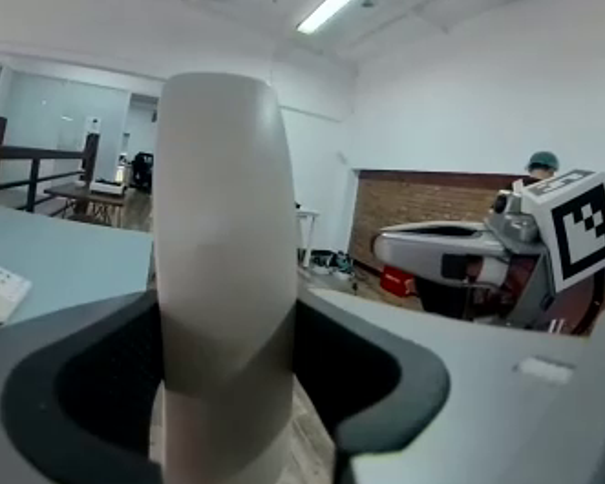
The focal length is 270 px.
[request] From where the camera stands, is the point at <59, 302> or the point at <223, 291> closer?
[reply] The point at <223, 291>
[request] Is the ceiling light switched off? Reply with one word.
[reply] No
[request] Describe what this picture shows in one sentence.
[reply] A gripper with dark jaws holds a tall, smooth, pale grey object in a white-walled room, with tables on the left and machinery and a person in a green cap on the right.
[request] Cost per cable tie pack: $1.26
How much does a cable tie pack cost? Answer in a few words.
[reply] $1.26 per pack
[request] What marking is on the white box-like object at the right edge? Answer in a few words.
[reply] A black-and-white square marker pattern
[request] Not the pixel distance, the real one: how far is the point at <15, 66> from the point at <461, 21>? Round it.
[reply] Around 6.8m
